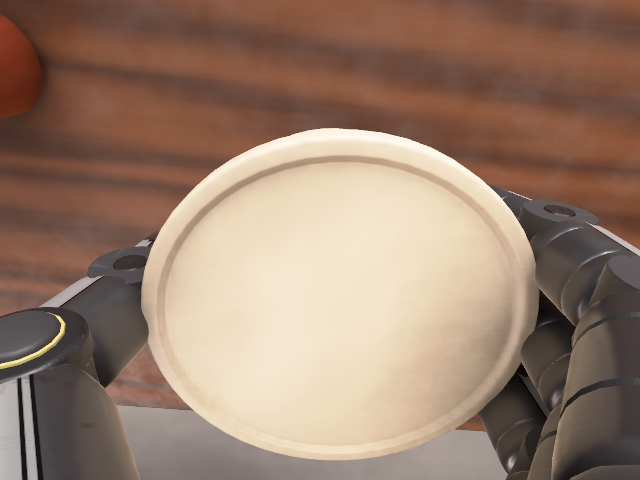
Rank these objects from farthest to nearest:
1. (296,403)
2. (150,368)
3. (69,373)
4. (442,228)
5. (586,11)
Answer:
(150,368)
(586,11)
(296,403)
(442,228)
(69,373)

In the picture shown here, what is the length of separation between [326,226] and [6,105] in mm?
335

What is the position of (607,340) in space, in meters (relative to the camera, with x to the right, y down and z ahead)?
(0.050, 0.018, 0.066)

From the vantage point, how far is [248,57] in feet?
1.04

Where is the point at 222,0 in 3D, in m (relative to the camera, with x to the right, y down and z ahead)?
(-0.077, -0.190, 0.298)

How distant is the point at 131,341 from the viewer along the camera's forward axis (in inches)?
4.36

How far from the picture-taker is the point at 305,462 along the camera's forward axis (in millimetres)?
1808

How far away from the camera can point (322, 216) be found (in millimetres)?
104

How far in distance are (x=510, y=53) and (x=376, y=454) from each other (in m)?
0.32

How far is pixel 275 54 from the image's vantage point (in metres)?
0.31

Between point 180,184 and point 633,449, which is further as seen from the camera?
point 180,184

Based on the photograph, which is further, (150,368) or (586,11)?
(150,368)

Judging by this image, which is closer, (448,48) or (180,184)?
(448,48)

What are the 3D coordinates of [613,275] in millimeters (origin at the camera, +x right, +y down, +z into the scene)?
(63, 8, 81)

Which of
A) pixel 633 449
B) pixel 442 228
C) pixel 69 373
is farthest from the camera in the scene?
pixel 442 228

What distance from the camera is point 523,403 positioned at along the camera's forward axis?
12.5cm

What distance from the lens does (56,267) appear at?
41.4 centimetres

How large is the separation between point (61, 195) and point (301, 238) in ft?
1.22

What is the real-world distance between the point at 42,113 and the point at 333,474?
6.514 feet

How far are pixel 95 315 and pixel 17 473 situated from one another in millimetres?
47

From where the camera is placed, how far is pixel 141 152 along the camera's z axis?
35.5 cm

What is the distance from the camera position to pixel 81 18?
1.008 feet
